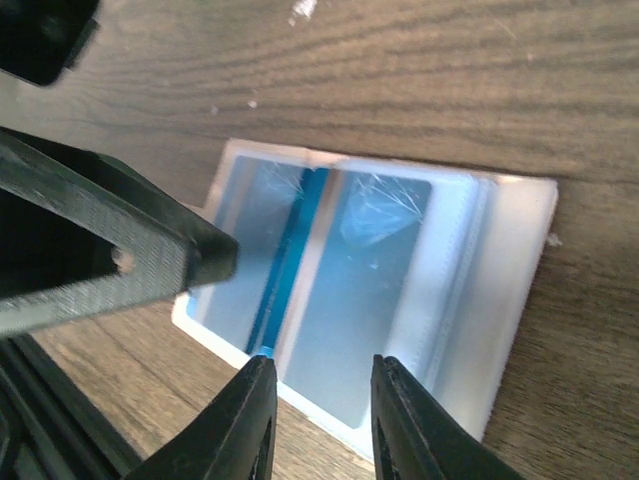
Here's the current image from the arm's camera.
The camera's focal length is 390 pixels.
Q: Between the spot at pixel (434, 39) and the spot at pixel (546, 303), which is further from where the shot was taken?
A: the spot at pixel (434, 39)
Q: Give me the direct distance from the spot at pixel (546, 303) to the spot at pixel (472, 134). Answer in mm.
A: 63 millimetres
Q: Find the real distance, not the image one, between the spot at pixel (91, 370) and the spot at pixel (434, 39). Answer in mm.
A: 275 millimetres
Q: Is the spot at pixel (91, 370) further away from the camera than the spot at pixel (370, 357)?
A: yes
